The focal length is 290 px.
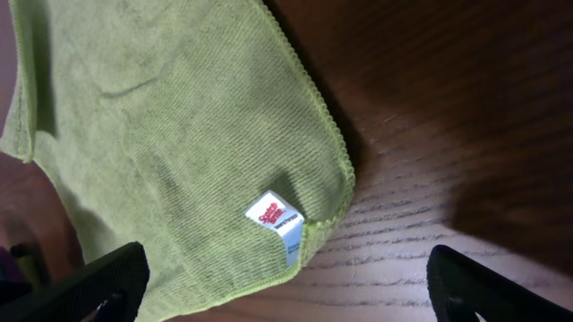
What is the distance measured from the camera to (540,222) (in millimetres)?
89

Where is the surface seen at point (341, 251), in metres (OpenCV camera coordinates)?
(0.026, 0.042, 0.133)

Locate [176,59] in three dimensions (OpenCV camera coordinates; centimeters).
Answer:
(-6.1, -5.7, 16.5)

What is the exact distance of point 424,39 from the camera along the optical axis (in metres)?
0.096

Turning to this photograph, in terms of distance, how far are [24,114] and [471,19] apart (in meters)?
0.341

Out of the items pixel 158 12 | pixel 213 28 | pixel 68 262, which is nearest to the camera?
pixel 213 28

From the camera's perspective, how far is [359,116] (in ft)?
0.374

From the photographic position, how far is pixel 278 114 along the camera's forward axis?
0.135 m

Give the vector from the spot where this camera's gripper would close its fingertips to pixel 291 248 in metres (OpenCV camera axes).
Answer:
(0.004, 0.008, 0.047)

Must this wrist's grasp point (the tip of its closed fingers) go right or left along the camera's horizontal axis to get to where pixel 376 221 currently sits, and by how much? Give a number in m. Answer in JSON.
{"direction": "right", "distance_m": 0.038}

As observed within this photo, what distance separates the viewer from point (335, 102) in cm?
11.8

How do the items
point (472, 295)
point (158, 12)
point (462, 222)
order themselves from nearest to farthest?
point (472, 295) < point (462, 222) < point (158, 12)

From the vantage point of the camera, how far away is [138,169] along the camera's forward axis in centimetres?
21.3

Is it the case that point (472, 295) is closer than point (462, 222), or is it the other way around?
point (472, 295)

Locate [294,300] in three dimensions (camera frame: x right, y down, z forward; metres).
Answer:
(0.006, 0.076, 0.155)

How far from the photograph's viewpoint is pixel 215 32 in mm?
145

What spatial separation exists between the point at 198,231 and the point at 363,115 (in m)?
0.131

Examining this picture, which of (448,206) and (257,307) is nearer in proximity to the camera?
(448,206)

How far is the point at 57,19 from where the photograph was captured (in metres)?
0.235

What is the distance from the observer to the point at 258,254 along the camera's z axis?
161 mm

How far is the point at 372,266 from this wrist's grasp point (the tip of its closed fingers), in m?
0.049

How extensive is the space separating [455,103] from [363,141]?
34 millimetres

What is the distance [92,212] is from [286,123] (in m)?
0.244

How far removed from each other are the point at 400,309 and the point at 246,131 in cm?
10.6

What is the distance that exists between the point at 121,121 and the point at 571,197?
0.244 meters

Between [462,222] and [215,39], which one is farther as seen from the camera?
[215,39]

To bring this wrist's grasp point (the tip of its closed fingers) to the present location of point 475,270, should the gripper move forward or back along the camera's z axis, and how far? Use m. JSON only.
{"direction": "back", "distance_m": 0.020}
